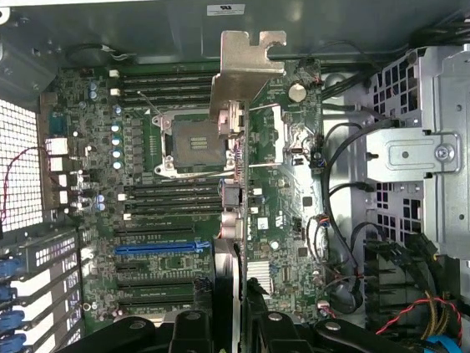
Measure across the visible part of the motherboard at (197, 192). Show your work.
Actual span ≈ 29.2 cm
Opposite edges: (57, 201), (319, 186)
Span in the image = √((319 − 57)² + (201 − 186)²) = 262 px
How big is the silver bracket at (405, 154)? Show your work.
Actual span ≈ 8.5 cm
Opposite edges: (367, 156), (459, 153)
Span in the image = √((459 − 367)² + (156 − 153)²) = 92 px
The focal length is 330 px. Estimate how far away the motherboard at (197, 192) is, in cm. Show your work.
Depth = focal length × actual span / span in the image = 330 × 29.2 / 262 = 36.8 cm
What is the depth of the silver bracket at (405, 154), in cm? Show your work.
Depth = focal length × actual span / span in the image = 330 × 8.5 / 92 = 30.5 cm
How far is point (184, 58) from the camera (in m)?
0.360
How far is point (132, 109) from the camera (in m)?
0.368
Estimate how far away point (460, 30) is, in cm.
28.8
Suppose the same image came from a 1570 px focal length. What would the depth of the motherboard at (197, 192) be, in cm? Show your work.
Depth = focal length × actual span / span in the image = 1570 × 29.2 / 262 = 175.0 cm
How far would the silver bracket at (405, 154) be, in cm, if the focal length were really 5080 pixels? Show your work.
Depth = focal length × actual span / span in the image = 5080 × 8.5 / 92 = 469.3 cm
